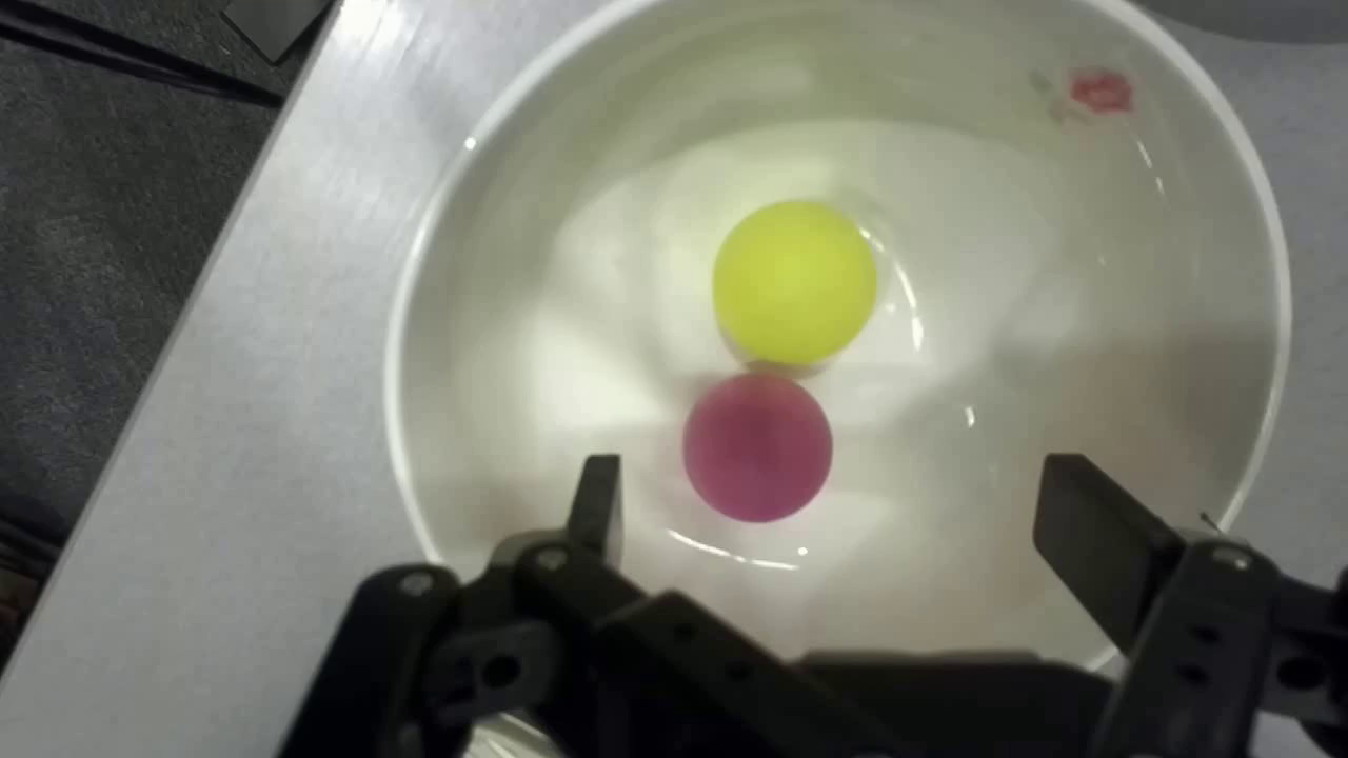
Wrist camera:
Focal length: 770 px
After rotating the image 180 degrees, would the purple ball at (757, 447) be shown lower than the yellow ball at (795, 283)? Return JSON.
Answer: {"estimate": "no"}
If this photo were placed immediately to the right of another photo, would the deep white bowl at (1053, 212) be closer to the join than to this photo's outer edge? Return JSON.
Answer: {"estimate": "no"}
